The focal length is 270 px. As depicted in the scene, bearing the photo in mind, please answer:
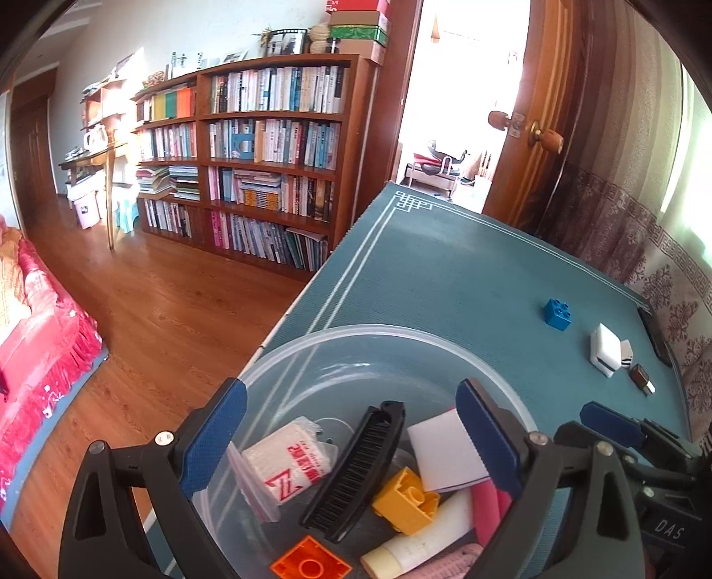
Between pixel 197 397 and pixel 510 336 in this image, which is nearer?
pixel 510 336

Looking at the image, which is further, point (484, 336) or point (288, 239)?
point (288, 239)

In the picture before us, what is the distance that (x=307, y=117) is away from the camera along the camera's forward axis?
0.884 meters

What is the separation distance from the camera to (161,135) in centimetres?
112.0

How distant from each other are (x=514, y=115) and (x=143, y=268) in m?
1.849

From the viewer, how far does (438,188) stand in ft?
8.956

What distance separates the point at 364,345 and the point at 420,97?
115.41 inches

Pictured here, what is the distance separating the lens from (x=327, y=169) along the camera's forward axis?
104.3 cm

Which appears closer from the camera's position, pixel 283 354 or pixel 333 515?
pixel 333 515

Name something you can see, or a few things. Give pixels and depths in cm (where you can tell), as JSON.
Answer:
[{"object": "clear plastic bowl", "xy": [338, 332]}, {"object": "bagged packet", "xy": [289, 463], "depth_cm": 12.0}, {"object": "black comb", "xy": [356, 472], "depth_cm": 13.4}, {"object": "bookcase", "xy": [267, 156], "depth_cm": 107.3}, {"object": "yellow brick", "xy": [407, 499], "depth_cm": 11.3}, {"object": "orange brick", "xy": [312, 564]}]

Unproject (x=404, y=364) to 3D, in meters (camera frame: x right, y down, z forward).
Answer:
(0.041, 0.046, 0.203)

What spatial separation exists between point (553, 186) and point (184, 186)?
1.836 metres

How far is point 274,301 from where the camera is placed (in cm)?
125.5

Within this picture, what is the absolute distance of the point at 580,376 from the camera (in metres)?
0.226

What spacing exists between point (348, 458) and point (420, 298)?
188 mm

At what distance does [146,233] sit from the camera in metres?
1.579

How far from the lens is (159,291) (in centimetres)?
118.6

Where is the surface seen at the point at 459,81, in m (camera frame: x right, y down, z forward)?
(1.080, -2.218, 1.877)
